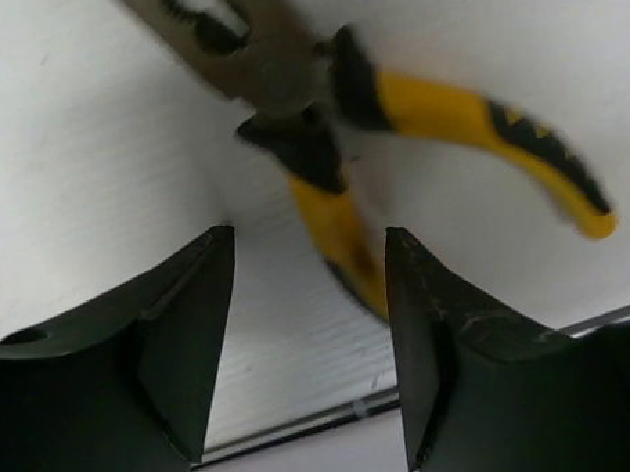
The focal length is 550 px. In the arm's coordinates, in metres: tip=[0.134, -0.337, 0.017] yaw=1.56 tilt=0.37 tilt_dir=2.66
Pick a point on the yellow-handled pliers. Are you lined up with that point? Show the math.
Yellow-handled pliers: at (265, 61)
Going straight down, the gripper lands at: (307, 238)
Offset right in the picture: about -0.009 m
Offset up in the picture: about 0.053 m
Picture right, in the arm's axes = (cos(yaw), sin(yaw)) = (cos(1.56), sin(1.56)) = (0.011, 1.000)
Picture up, in the arm's axes = (-sin(yaw), cos(yaw)) = (-1.000, 0.011)
Move = offset right * picture right + offset up * picture up = -0.009 * (0.011, 1.000) + 0.053 * (-1.000, 0.011) = (-0.053, -0.008) m
New position = tip + move = (0.134, -0.337) + (-0.053, -0.008) = (0.081, -0.345) m
Length of the move = sqrt((-0.053)^2 + (-0.008)^2) = 0.054 m
Lined up (within 0.02 m)? 0.054 >= 0.02, so no
